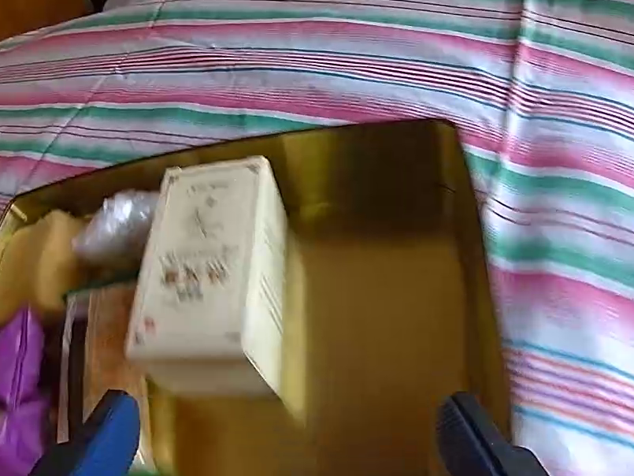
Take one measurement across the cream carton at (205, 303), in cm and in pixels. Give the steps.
Actual size: about 10.4 cm
Endpoints: (202, 393), (212, 163)
Size in pixels = sqrt((212 - 202)^2 + (393 - 163)^2) = 230 px
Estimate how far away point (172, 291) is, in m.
0.189
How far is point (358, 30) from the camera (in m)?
0.337
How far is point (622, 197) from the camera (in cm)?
21.7
